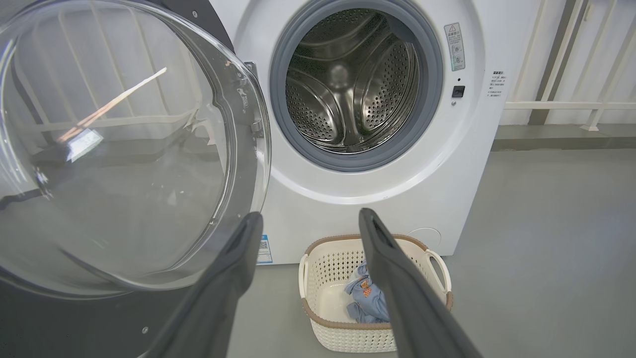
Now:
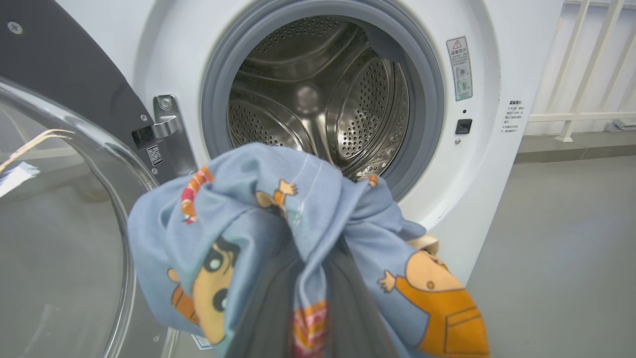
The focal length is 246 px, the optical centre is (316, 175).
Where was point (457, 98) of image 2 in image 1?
[453, 69]
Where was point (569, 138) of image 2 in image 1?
[595, 127]
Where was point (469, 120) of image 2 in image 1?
[462, 86]
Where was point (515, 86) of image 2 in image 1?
[497, 60]
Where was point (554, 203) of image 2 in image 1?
[568, 185]
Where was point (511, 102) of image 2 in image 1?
[494, 72]
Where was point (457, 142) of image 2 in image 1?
[453, 104]
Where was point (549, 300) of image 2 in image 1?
[542, 256]
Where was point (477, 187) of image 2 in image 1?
[469, 141]
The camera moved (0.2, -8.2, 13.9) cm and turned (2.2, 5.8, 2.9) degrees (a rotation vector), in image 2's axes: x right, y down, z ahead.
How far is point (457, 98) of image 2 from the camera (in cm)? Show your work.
Same point in image 1: (453, 69)
Lens distortion: small
With the camera's turn undone = (453, 69) rotated by (-2.2, -5.8, -2.9) degrees = (415, 79)
Parallax in x = 415 − 457 = -42 px
Pixels from centre = 415 − 316 = 99 px
Depth = (focal length × move right − pixels from centre × move ahead) ÷ parallax = (246 × 0.2 − 99 × 13.9) ÷ (-42) = (49.2 − 1376.1) ÷ (-42) = -1326.9 ÷ (-42) = 31.6 cm
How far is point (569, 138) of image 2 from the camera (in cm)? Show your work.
Same point in image 1: (595, 127)
Lens distortion: too large to triangulate
Depth ≈ 122.3 cm
